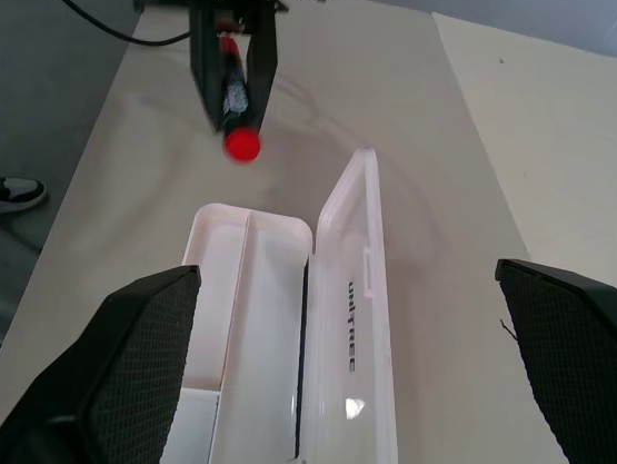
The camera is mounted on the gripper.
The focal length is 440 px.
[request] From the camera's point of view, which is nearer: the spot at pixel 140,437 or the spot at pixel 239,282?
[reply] The spot at pixel 140,437
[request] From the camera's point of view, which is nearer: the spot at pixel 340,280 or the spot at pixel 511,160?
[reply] The spot at pixel 340,280
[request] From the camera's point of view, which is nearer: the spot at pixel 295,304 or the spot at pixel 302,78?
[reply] The spot at pixel 295,304
